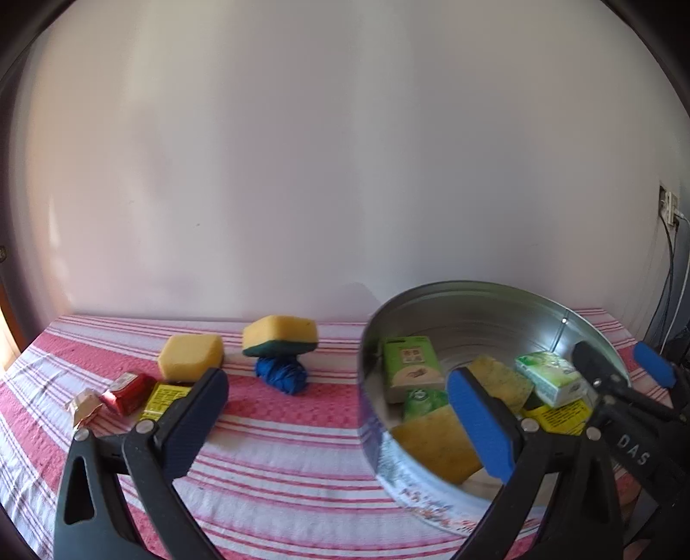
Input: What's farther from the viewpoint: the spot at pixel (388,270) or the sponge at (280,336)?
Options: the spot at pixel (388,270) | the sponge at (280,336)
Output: the spot at pixel (388,270)
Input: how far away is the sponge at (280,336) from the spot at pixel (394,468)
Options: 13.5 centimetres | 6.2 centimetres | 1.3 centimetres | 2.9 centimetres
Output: 13.5 centimetres
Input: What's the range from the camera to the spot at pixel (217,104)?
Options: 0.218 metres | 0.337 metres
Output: 0.218 metres
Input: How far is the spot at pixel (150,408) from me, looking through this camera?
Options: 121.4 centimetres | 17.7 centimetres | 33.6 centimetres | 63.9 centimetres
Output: 17.7 centimetres
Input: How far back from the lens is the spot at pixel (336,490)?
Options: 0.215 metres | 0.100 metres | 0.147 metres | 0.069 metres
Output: 0.147 metres
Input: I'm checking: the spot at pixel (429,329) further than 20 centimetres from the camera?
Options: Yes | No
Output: Yes
